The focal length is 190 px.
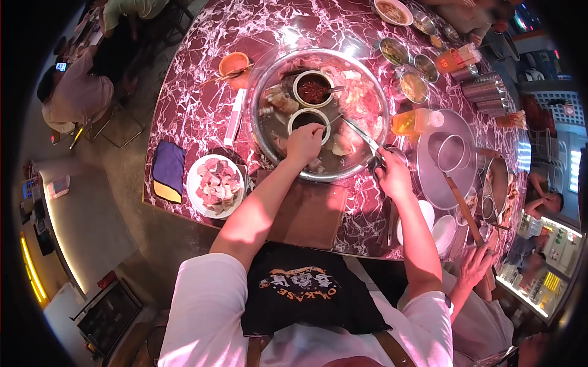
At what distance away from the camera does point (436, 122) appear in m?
0.369

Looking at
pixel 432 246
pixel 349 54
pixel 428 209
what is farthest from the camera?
pixel 428 209

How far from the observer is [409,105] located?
1.823ft

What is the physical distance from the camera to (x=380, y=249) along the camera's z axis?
65.4 cm

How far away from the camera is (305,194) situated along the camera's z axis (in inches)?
22.83

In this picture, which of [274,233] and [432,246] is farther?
[274,233]

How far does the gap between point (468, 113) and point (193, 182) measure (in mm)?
1157

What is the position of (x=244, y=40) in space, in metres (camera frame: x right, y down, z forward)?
(-0.210, -0.516, 0.463)

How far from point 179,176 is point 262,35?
553 millimetres

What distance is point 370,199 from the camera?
1.989 ft

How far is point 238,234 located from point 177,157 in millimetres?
384

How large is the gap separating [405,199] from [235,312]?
0.409 metres

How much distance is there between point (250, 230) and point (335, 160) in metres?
0.350

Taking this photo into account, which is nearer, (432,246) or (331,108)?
(432,246)

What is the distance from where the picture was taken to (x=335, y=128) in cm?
55.3

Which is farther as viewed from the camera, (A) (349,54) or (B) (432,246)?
(A) (349,54)

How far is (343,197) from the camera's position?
1.945 ft

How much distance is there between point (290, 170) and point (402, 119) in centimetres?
41.3

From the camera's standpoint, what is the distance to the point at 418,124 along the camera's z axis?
43.2cm

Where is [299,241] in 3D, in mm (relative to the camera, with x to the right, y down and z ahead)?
(-20, 166, 605)

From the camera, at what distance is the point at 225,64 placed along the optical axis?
15.72 inches

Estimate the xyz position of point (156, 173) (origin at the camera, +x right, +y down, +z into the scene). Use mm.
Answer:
(-524, -61, 509)

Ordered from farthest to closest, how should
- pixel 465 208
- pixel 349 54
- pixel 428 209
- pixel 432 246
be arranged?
pixel 428 209 → pixel 349 54 → pixel 465 208 → pixel 432 246
